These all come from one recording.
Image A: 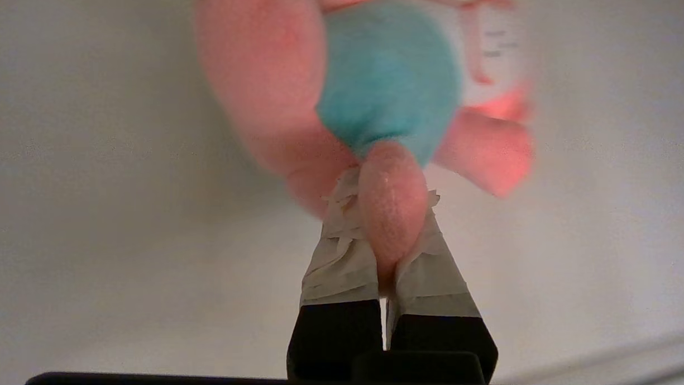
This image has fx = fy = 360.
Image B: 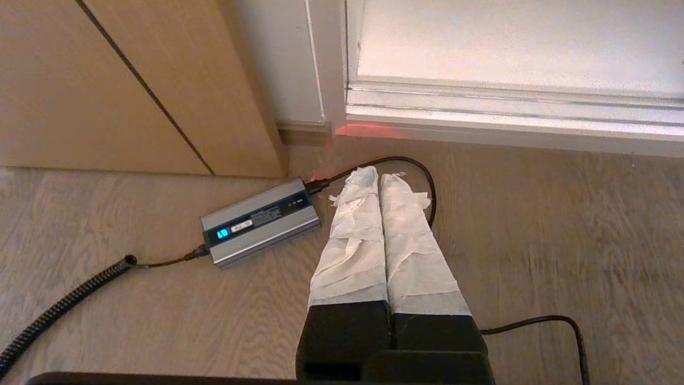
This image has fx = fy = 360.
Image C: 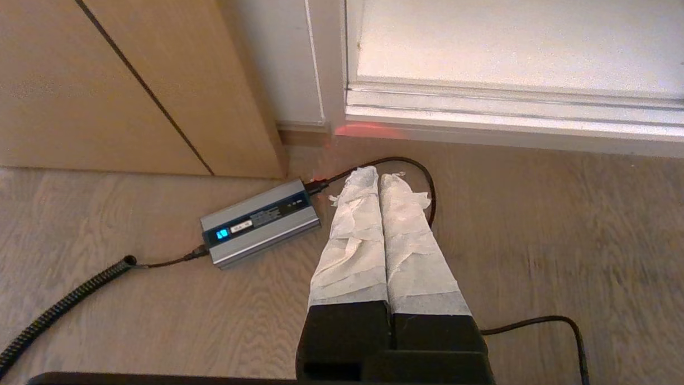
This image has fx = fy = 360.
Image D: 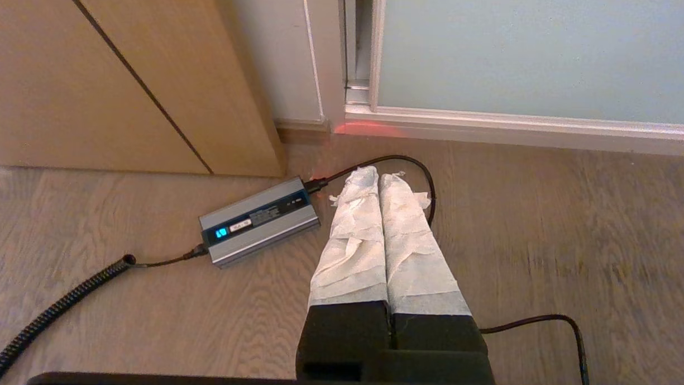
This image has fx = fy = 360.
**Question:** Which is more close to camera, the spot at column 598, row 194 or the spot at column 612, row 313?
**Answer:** The spot at column 612, row 313

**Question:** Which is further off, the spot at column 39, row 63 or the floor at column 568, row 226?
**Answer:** The floor at column 568, row 226

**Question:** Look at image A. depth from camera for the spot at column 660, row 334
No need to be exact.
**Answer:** 312 mm

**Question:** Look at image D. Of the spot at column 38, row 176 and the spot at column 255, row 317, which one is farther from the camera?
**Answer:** The spot at column 38, row 176

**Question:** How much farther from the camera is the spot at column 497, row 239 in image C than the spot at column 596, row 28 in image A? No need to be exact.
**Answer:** 363 mm

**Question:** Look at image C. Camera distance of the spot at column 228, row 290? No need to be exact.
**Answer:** 733 mm

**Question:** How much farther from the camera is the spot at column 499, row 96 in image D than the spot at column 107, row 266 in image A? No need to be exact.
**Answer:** 554 mm

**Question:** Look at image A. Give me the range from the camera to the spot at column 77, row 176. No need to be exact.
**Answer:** 209 mm

